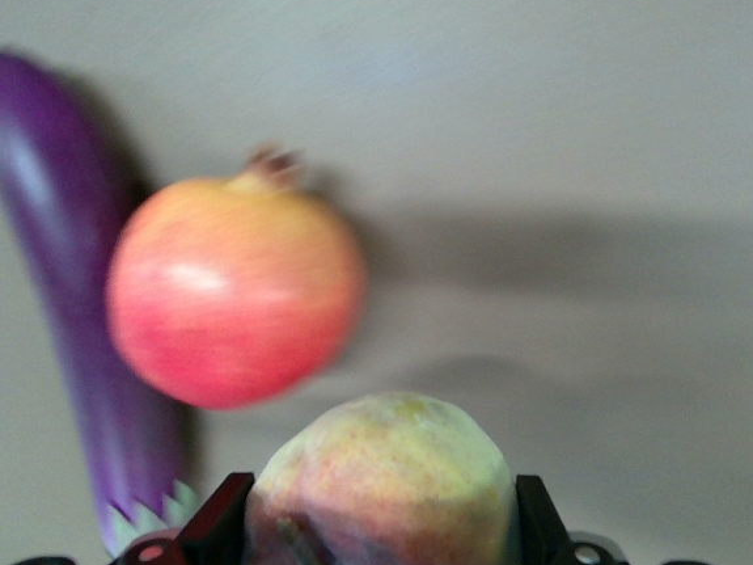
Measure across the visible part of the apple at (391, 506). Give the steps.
True span ≈ 7.0 cm
Endpoints: (248, 506), (516, 506)
Span in the image = 516 - 248 = 268 px
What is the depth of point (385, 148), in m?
0.185
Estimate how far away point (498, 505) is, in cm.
12.8
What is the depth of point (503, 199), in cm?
18.8
